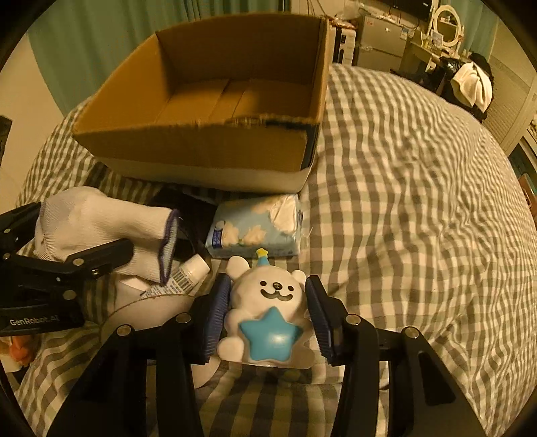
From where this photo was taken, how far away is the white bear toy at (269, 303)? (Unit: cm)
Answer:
Estimated at 9.6 cm.
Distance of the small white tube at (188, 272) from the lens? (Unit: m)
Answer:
Somewhere near 0.161 m.
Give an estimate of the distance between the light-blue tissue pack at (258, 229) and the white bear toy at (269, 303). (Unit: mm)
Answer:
About 67 mm apart.
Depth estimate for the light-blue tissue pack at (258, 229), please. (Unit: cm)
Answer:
Roughly 15.3 cm.
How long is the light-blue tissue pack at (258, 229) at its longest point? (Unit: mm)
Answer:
73 mm, roughly.
